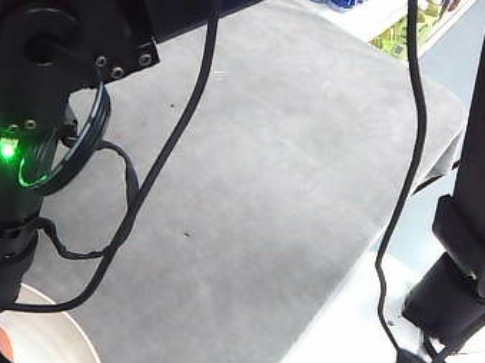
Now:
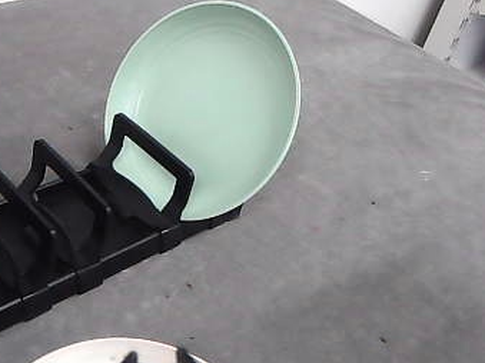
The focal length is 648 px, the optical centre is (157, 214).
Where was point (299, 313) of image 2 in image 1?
[107, 219]
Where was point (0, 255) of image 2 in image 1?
out of view
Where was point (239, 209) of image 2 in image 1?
hidden
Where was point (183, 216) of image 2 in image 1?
out of view
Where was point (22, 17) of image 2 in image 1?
out of view
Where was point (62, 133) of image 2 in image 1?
out of view
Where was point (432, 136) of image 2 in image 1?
[223, 37]
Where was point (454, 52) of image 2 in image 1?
out of view
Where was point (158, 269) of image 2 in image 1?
out of view
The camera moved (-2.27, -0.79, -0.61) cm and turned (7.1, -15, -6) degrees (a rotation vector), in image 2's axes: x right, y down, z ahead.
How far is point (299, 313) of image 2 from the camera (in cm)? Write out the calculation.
Match in image 1: (107, 219)
Lens distortion: small
With the camera's turn undone = (107, 219) rotated by (-7.1, 15, 6) degrees = (274, 304)
Disparity in x = 274 − 299 = -25 px
Pixels from centre = 274 − 157 = 117 px
Depth = (focal length × move right − pixels from centre × move ahead) / disparity = (648 × (-2.27) − 117 × (-0.61)) / (-25) = (-1470.96 − (-71.37)) / (-25) = -1399.59 / (-25) = 56.0 cm
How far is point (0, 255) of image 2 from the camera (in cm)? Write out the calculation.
Match in image 1: out of view, so can't triangulate
Estimated depth ≈ 52.4 cm
